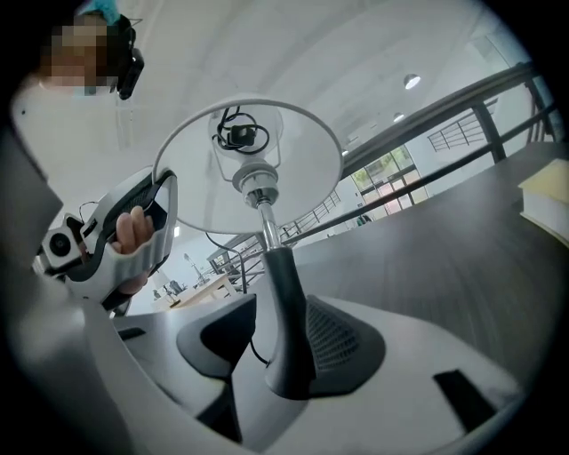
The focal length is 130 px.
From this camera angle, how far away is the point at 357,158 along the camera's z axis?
48.5 centimetres

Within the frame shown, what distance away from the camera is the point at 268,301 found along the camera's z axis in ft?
1.135

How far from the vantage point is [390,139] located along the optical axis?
38.6cm
